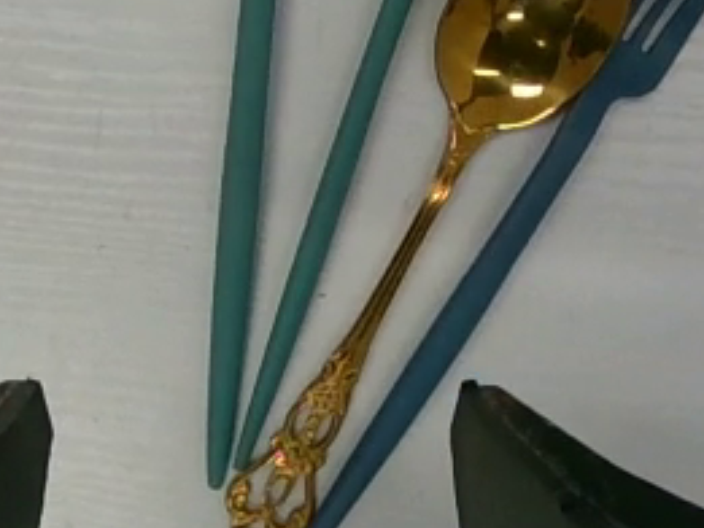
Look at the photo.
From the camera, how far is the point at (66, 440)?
24.5 cm
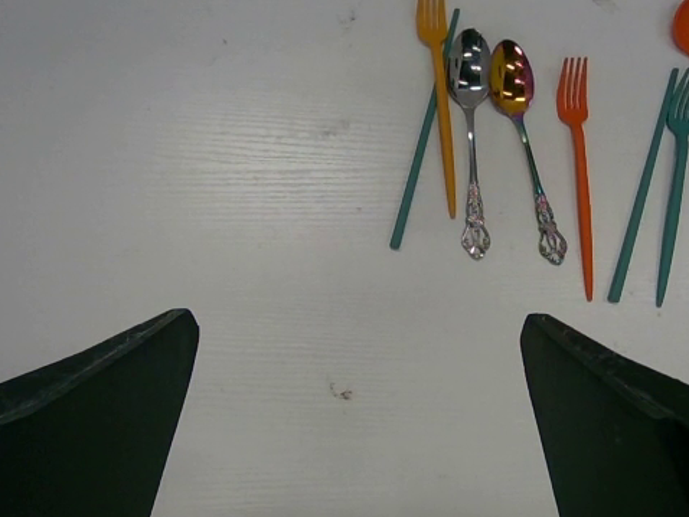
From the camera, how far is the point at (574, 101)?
40.5 cm
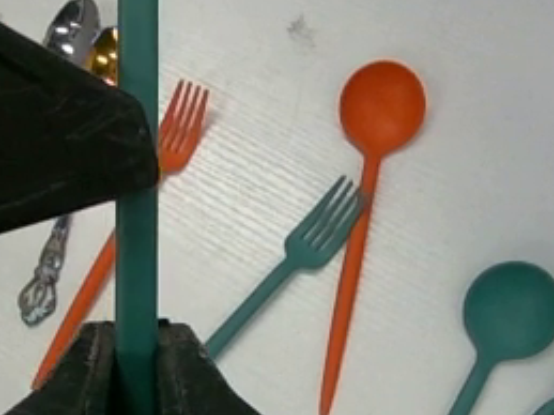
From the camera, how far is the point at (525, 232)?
41.9 cm
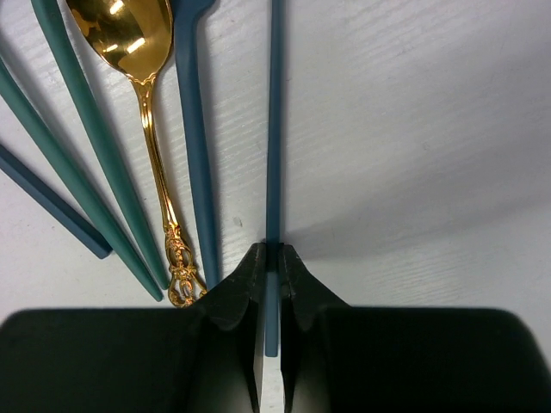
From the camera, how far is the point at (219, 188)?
14.1 cm
